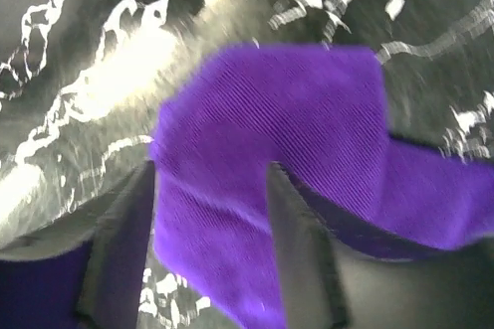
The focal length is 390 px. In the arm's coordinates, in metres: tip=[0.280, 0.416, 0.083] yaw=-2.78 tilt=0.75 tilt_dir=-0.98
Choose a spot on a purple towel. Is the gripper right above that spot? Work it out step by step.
Purple towel: at (302, 106)
Where the gripper would land: (215, 163)
Gap right in the image ≈ 0.034 m
Gap up in the image ≈ 0.024 m
Image right, in the arm's axes = (cos(yaw), sin(yaw)) = (cos(-2.78), sin(-2.78)) = (-0.935, -0.354)
Image up, in the arm's axes = (-sin(yaw), cos(yaw)) = (0.354, -0.935)
Move = gap right × image right + gap up × image up = 0.034 × (-0.935, -0.354) + 0.024 × (0.354, -0.935) = (-0.023, -0.034) m
Target = tip + move = (0.280, 0.416) + (-0.023, -0.034) = (0.257, 0.382) m
Length of the move = √((-0.023)² + (-0.034)²) = 0.041 m
Lined up (within 0.02 m)? 0.041 ≥ 0.02, so no
